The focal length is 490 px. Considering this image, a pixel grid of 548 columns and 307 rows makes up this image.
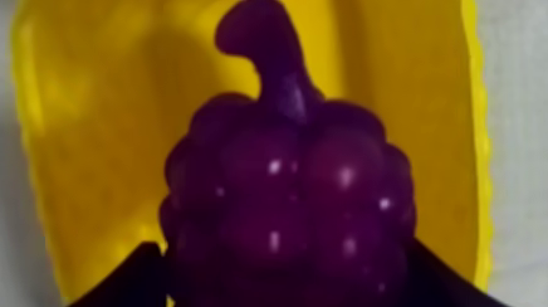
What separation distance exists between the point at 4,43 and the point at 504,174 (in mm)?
345

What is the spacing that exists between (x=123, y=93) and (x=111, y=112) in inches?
0.63

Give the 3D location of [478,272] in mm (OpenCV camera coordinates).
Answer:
(87, 51, 190)

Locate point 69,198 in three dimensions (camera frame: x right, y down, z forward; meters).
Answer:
(-0.089, 0.020, 0.200)

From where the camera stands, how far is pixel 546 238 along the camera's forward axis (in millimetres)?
297

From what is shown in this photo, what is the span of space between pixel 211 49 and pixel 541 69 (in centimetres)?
20.9

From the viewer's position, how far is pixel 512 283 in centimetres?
30.5

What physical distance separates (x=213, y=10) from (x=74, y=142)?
0.374 ft

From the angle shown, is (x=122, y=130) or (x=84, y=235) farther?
(x=122, y=130)

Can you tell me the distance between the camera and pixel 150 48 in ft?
0.86

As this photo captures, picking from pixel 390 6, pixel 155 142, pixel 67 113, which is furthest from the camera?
pixel 155 142

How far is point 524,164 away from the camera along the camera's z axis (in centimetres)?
28.9

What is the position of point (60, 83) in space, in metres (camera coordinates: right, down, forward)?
(-0.093, -0.030, 0.196)

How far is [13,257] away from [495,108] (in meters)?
0.35

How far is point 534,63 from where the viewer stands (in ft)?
0.91

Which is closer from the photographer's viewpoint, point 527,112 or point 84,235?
point 84,235

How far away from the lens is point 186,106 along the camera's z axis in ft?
0.92

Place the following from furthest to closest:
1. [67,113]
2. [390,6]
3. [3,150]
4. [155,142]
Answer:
[3,150]
[155,142]
[390,6]
[67,113]

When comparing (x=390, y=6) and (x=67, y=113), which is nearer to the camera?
(x=67, y=113)

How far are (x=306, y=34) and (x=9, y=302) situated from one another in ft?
0.98

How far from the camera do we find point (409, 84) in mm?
237

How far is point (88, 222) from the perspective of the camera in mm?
211

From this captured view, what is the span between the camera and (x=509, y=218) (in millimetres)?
296
